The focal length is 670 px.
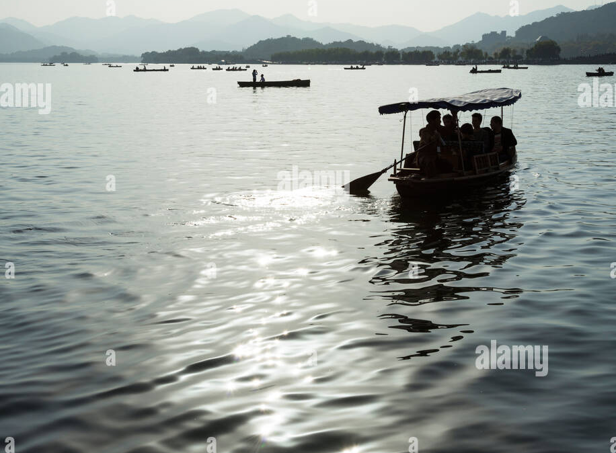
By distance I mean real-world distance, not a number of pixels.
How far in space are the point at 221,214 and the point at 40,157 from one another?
18.8 meters

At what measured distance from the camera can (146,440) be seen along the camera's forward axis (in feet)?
26.5

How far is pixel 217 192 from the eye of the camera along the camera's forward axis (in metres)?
26.1

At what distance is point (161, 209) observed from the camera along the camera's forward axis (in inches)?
898

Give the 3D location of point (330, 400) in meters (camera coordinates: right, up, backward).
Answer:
(0.30, -2.33, -9.06)

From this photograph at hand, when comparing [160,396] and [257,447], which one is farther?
[160,396]

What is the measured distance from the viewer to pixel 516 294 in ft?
45.1

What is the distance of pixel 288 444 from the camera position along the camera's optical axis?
25.9 feet

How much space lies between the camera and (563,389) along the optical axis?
9.36m

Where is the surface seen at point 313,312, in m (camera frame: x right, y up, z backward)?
(0.10, -1.63, -12.77)

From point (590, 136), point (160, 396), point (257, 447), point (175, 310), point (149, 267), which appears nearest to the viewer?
point (257, 447)

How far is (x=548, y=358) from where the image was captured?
414 inches

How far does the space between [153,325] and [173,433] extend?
13.6ft

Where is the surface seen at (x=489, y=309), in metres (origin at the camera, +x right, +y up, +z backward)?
(3.48, -1.59, -12.89)

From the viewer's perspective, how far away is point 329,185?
2787cm

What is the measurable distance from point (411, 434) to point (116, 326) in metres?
6.20

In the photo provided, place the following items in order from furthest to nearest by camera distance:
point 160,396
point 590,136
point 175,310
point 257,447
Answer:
point 590,136 → point 175,310 → point 160,396 → point 257,447

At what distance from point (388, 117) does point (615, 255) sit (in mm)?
49383

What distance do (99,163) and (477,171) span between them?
19.1m

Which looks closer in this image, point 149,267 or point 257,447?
point 257,447

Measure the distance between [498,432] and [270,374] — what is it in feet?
11.2

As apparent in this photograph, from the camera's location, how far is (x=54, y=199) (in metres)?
24.4

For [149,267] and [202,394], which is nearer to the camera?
[202,394]
